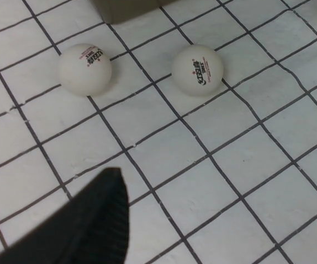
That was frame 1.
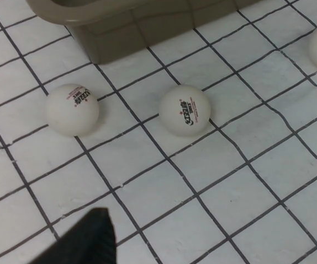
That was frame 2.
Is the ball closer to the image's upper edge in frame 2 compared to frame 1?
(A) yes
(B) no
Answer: (B) no
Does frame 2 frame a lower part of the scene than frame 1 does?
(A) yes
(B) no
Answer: (B) no
